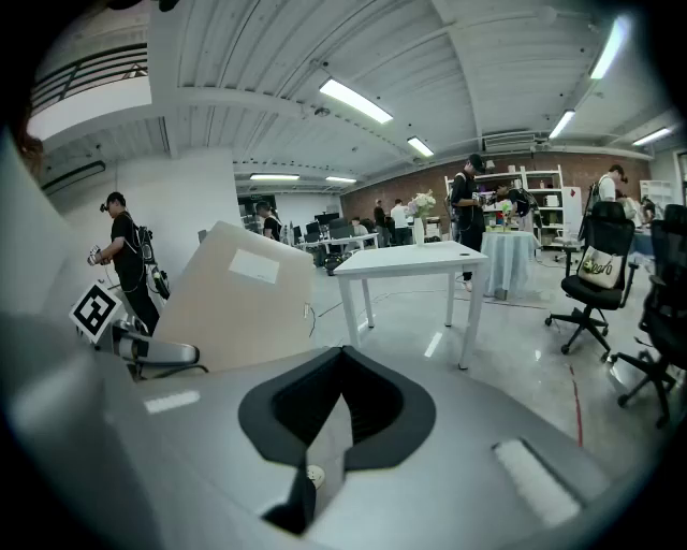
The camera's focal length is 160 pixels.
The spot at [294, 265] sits 350 millimetres from the camera.
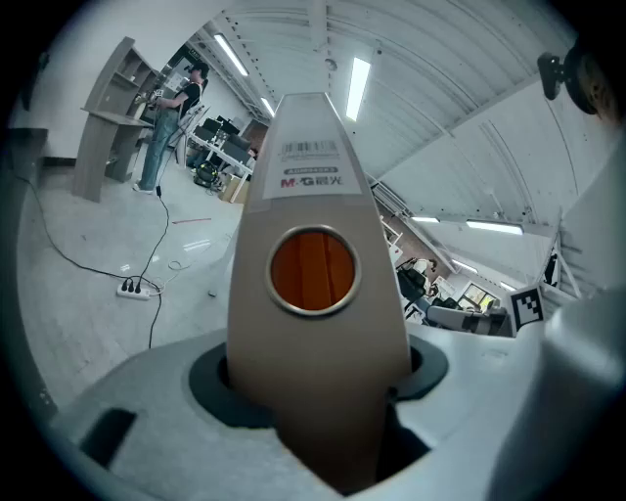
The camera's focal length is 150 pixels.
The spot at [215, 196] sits 2445 millimetres from the camera.
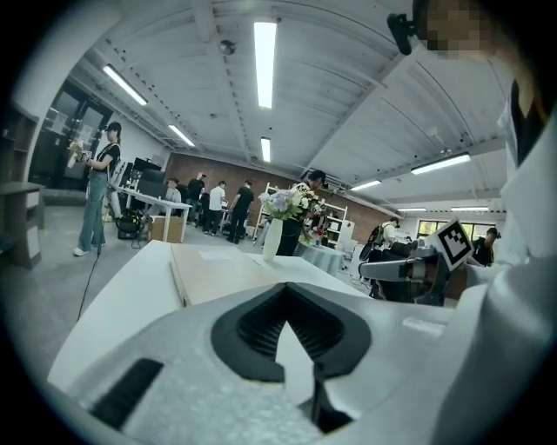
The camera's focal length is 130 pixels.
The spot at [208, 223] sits 3303 millimetres from the camera.
